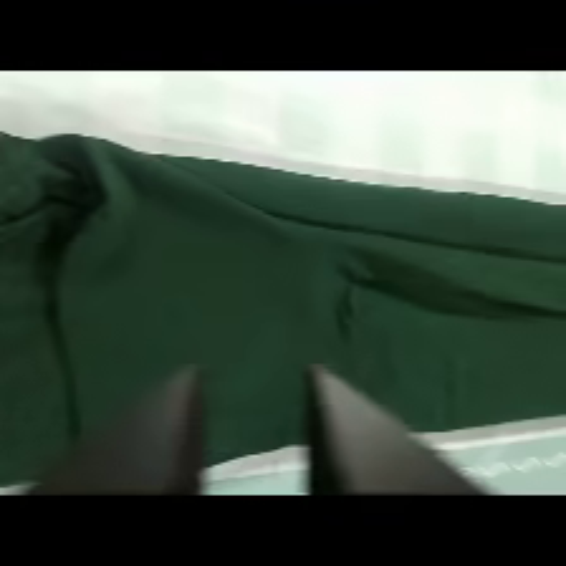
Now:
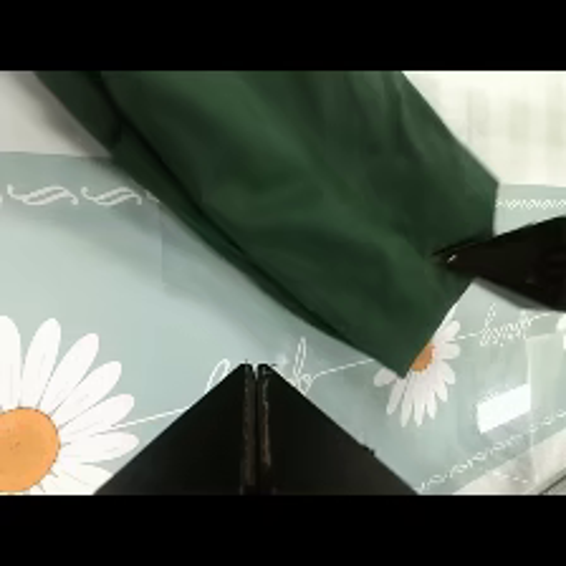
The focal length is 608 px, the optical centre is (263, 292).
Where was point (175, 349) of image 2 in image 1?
out of view
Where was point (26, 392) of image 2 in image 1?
out of view
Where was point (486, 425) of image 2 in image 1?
out of view
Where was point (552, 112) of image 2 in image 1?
out of view
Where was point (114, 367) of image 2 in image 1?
out of view
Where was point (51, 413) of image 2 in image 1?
out of view
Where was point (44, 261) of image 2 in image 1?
out of view
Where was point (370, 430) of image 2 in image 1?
out of view
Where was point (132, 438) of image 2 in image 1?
out of view
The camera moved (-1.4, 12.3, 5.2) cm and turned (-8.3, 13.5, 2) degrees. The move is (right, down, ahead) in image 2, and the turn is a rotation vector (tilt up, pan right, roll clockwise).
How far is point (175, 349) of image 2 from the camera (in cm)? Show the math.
In image 1: out of view, so can't triangulate
Depth by eye ≈ 32.1 cm
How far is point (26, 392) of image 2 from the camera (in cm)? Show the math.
In image 1: out of view, so can't triangulate
Depth by eye ≈ 26.9 cm
